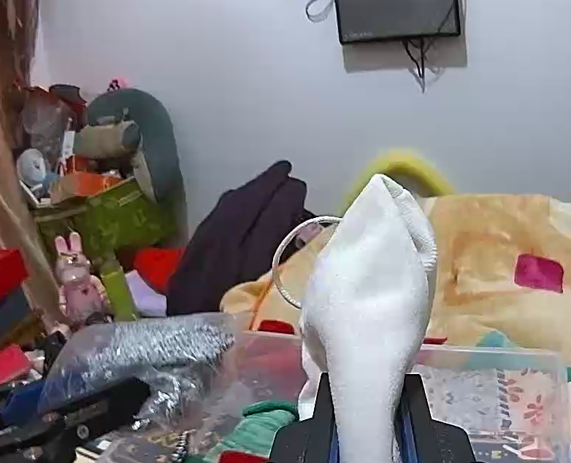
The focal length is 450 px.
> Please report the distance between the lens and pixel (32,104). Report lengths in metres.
1.82
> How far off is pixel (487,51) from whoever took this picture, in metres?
1.29
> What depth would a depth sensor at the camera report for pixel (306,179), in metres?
1.71
